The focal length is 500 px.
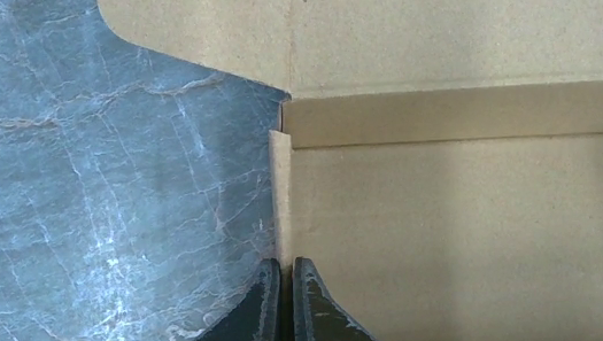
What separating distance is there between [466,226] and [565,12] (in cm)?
8.2

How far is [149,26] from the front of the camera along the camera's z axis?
14.7 centimetres

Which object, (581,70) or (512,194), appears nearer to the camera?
(581,70)

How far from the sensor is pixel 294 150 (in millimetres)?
186

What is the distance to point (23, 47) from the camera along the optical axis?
17.9cm

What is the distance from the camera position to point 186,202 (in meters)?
0.182

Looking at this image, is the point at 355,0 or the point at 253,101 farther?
the point at 253,101

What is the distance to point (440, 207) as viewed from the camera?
18.9cm

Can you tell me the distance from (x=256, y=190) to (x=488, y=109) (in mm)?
85

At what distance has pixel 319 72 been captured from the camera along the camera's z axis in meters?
0.137

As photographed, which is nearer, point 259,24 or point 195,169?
point 259,24

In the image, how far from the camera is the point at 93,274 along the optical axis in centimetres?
17.5

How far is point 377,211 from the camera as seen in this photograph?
7.36 inches

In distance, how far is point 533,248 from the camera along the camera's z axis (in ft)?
0.625

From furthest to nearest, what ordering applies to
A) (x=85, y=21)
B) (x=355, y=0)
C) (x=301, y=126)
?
(x=85, y=21) → (x=301, y=126) → (x=355, y=0)

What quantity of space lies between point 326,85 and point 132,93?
0.083 metres

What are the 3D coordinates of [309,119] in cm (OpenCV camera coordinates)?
(0.2, -1.5, 15.5)

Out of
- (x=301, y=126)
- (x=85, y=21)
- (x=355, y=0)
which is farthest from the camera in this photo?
(x=85, y=21)

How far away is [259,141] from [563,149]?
11.7cm

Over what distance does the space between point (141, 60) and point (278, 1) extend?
0.071m

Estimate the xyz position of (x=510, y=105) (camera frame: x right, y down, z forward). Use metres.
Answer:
(0.065, -0.020, 0.156)

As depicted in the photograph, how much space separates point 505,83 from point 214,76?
102mm

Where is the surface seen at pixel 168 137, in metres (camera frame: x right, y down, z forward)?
(-0.049, -0.012, 0.184)
